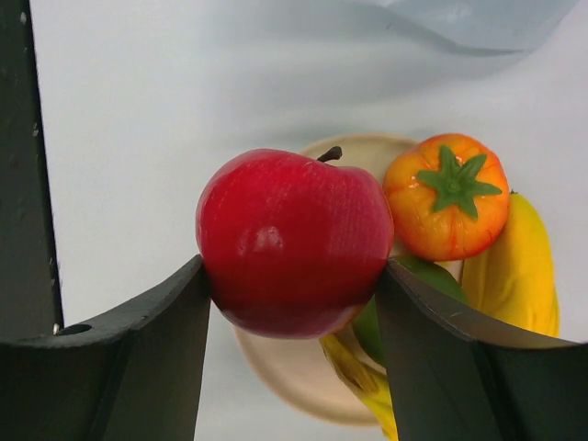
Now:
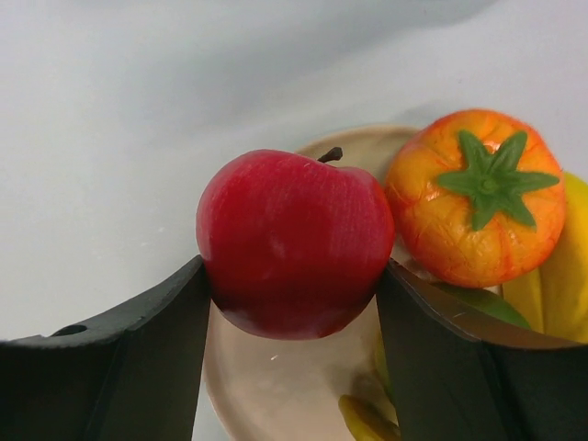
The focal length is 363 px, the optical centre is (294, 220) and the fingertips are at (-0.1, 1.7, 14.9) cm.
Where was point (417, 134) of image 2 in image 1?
[415, 145]
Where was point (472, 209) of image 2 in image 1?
[436, 198]
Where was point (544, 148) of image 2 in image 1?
[498, 169]
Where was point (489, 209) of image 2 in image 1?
[447, 200]
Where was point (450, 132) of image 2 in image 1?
[436, 146]
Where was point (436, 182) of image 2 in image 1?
[418, 177]
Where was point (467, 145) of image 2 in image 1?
[444, 156]
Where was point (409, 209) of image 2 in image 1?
[395, 193]
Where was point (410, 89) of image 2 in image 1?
[423, 114]
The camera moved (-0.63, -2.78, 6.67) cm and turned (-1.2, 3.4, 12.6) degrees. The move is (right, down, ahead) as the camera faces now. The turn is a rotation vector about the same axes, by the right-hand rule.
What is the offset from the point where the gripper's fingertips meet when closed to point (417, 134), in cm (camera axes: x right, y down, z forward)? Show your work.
Same point in image 1: (415, 145)
Lens distortion: small
With the camera's turn undone = (415, 145) rotated by (1.2, -3.4, -12.6) degrees = (373, 116)
Disparity in x = 373 − 417 = -44 px
Pixels from centre = 373 − 294 = 79 px
Depth = (focal length × move right − pixels from centre × move ahead) / disparity = (363 × (-0.63) − 79 × 6.67) / (-44) = (-228.69 − 526.93) / (-44) = -755.62 / (-44) = 17.2 cm
Right of the camera = (x − centre x) × depth / focal length = (417 − 294) × 17.2 / 363 = 5.8 cm
Down from the camera = (y − centre y) × depth / focal length = (134 − 220) × 17.2 / 363 = -4.1 cm
From the fingertips = (right, down, depth) − fingertips = (5.8, -4.1, 17.2) − (-0.1, 1.7, 14.9) = (5.9, -5.8, 2.3) cm
Is that point where the fingertips would close? no
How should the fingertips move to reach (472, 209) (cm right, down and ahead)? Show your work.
Same point in image 1: (436, 198)
Lens distortion: small
With the camera's turn undone = (436, 198) rotated by (1.2, -3.4, -12.6) degrees = (403, 163)
Disparity in x = 403 − 472 = -69 px
Pixels from centre = 403 − 294 = 109 px
Depth = (focal length × move right − pixels from centre × move ahead) / disparity = (363 × (-0.63) − 109 × 6.67) / (-69) = (-228.69 − 727.03) / (-69) = -955.72 / (-69) = 13.9 cm
Right of the camera = (x − centre x) × depth / focal length = (472 − 294) × 13.9 / 363 = 6.8 cm
Down from the camera = (y − centre y) × depth / focal length = (209 − 220) × 13.9 / 363 = -0.4 cm
From the fingertips = (right, down, depth) − fingertips = (6.8, -0.4, 13.9) − (-0.1, 1.7, 14.9) = (6.9, -2.1, -1.0) cm
Is that point where the fingertips would close? no
